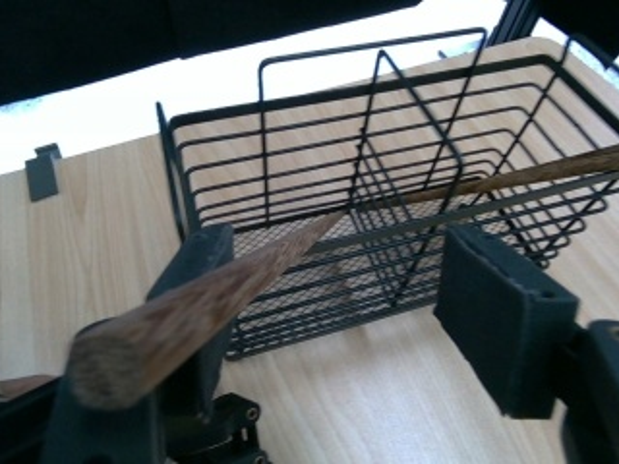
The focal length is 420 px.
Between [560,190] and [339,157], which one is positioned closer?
[560,190]

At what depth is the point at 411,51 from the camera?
140.3 cm

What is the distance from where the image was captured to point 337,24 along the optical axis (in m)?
1.244

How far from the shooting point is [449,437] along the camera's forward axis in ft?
0.766

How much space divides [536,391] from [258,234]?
9.37 inches

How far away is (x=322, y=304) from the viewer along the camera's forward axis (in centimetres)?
27.5

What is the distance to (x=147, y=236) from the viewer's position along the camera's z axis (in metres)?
0.303

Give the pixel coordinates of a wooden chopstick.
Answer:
(298, 254)

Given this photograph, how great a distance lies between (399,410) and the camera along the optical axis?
0.241 meters

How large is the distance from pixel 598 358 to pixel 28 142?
4.471 ft

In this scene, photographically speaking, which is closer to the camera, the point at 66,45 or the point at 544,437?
the point at 544,437

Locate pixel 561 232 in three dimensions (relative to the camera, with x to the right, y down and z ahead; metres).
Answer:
(0.143, 0.001, 0.241)

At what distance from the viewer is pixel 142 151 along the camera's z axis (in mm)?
349

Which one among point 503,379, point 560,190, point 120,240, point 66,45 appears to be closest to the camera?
point 503,379

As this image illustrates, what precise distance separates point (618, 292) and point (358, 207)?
186 millimetres

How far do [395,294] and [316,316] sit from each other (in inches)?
2.10

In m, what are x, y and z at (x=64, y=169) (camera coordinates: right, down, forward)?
(-0.199, -0.051, 0.335)

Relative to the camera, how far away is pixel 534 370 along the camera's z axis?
0.074 m
